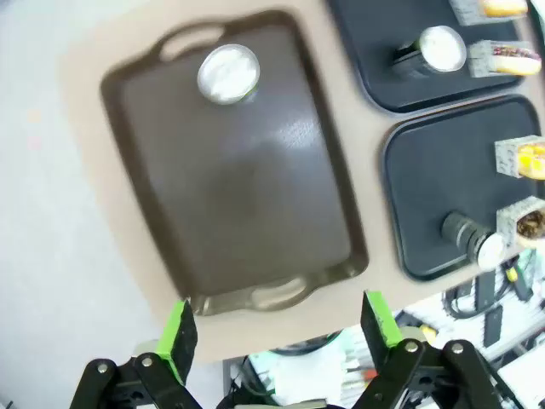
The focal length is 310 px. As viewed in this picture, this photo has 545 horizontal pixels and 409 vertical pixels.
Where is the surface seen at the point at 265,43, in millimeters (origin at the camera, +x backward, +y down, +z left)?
(-364, -215, 9)

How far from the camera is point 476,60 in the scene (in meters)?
0.354

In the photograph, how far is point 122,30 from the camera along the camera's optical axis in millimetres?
351

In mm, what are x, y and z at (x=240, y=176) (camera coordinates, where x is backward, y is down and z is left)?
(-413, -43, 43)

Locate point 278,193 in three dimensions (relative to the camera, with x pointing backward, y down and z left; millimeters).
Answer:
(-421, -20, -9)

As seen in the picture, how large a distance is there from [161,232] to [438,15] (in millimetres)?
525

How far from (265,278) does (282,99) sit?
259 mm

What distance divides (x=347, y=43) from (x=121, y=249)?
447 millimetres

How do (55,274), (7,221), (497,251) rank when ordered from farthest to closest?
(55,274), (7,221), (497,251)

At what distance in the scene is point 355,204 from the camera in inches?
16.13

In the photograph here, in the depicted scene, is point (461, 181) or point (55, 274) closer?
point (461, 181)

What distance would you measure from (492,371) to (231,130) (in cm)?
76.8

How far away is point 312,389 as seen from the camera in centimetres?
57.8

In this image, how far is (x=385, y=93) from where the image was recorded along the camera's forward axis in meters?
0.384

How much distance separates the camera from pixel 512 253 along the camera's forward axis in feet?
1.519

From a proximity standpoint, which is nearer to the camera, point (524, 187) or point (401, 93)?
point (401, 93)

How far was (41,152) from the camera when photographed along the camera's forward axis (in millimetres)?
411

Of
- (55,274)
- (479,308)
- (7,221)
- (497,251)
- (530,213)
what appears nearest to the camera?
(497,251)

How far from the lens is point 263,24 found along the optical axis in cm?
35.2

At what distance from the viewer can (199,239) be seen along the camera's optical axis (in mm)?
438

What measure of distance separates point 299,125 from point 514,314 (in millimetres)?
888

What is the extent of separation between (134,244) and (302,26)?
0.397 meters
